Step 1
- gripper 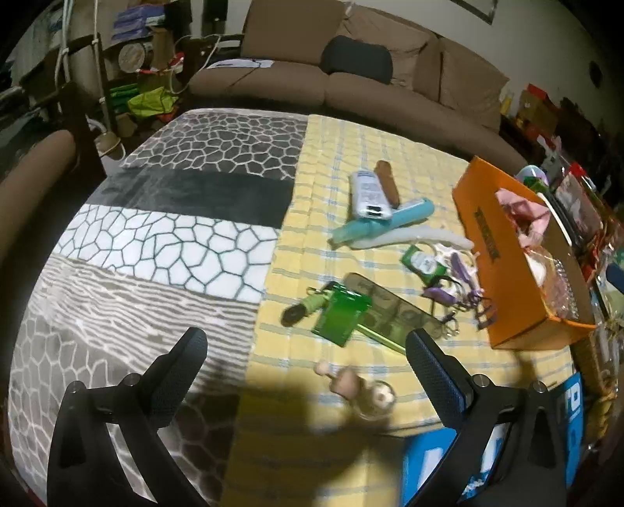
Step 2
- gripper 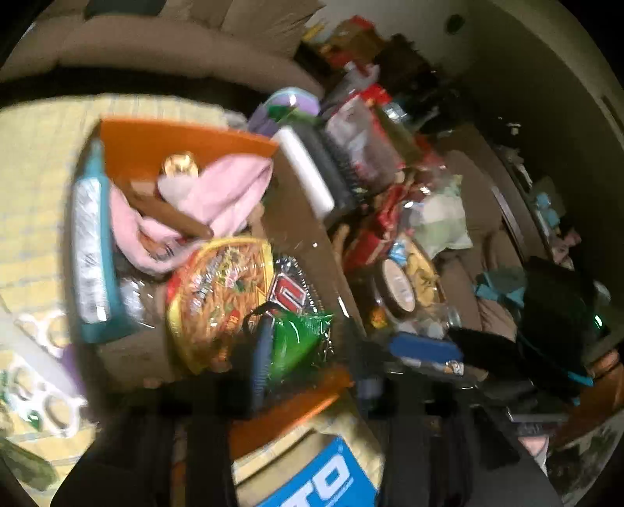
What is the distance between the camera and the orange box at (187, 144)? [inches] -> approximately 8.8 inches
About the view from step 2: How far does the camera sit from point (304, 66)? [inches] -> approximately 42.4 inches
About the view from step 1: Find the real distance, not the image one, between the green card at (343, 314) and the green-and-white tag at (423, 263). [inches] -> approximately 5.2 inches
